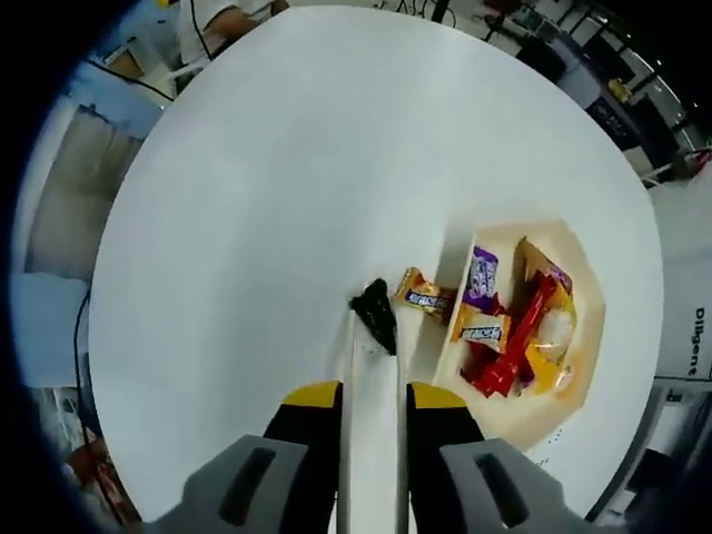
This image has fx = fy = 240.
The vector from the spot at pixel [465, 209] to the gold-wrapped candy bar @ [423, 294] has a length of 3.3 inches.
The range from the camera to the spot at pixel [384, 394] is 6.2 inches.
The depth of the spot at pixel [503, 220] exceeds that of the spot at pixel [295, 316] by 1.1 inches.
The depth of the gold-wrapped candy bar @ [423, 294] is 6.3 inches.
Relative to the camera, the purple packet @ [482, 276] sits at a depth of 6.2 inches.
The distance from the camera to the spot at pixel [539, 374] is 4.8 inches.
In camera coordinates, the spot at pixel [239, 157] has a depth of 6.5 inches.
